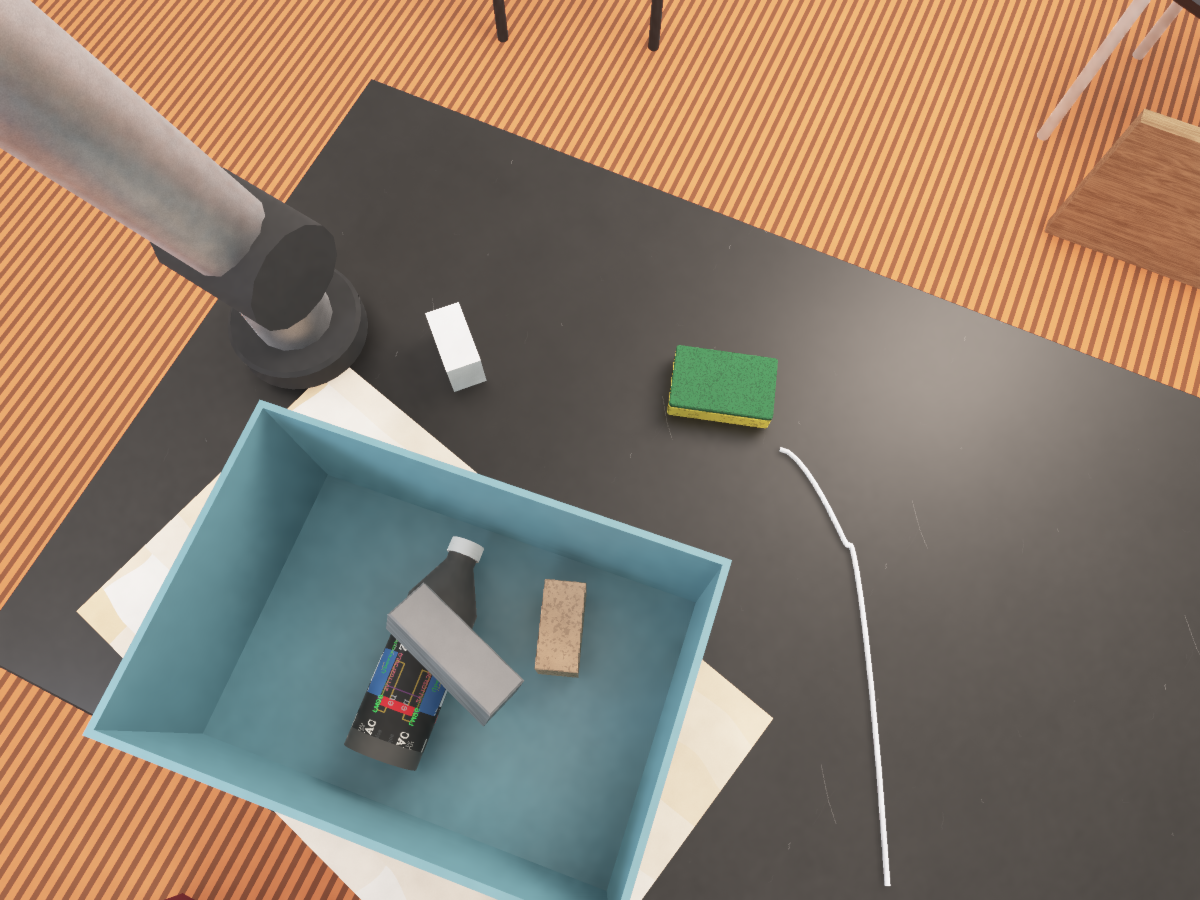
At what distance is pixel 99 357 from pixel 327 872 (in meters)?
1.166

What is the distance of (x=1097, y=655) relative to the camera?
2.469ft

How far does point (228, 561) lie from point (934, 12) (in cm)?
223.5

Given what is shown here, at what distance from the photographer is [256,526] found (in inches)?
27.33

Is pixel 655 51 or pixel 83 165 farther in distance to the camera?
pixel 655 51

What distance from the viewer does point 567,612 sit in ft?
2.318

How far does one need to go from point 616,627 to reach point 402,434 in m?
0.280

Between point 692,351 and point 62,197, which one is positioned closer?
point 692,351

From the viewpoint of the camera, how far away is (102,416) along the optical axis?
1754mm

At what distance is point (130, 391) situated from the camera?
1774 mm

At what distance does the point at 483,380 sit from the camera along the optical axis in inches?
32.90

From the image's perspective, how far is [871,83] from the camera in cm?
206.6

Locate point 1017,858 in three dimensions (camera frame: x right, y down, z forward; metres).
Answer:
(0.348, 0.341, 0.696)

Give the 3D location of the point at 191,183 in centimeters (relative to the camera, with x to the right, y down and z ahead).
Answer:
(-28.0, -18.3, 57.2)

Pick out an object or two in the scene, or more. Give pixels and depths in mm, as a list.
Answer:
- bottle [406,681]: 676 mm

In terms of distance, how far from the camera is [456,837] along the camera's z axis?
671 mm

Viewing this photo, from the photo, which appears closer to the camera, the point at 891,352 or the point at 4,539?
the point at 891,352

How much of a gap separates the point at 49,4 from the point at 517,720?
237.5 cm
